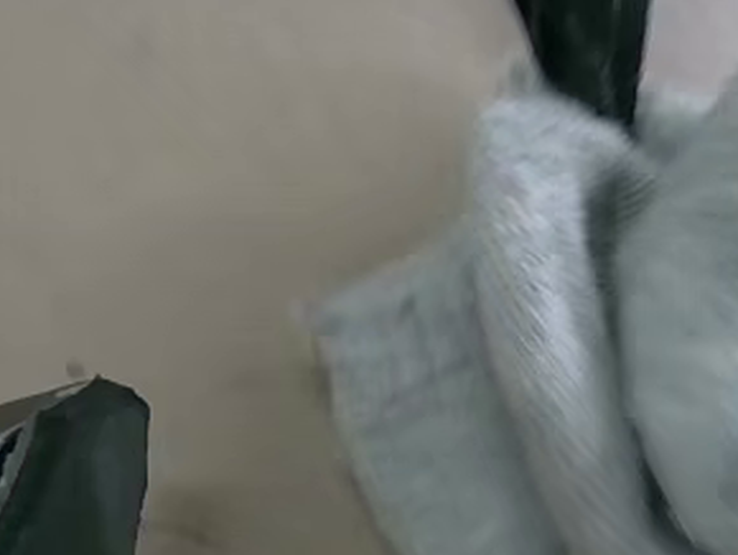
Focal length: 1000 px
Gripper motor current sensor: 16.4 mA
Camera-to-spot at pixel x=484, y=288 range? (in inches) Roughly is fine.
Around 4 inches.

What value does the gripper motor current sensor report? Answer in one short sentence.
The gripper motor current sensor reports 16.4 mA.

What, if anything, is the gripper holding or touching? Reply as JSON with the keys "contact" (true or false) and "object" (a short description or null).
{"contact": true, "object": "pale grey fabric"}

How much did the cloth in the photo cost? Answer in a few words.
Can't tell from the photo.

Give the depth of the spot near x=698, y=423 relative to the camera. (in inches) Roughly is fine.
Close to 4 inches.

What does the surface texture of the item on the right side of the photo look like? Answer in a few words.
Soft, fuzzy and folded

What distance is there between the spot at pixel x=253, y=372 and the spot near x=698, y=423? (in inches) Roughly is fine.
Approximately 2 inches.

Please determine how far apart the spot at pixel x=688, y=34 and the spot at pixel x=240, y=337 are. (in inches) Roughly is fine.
About 4 inches apart.

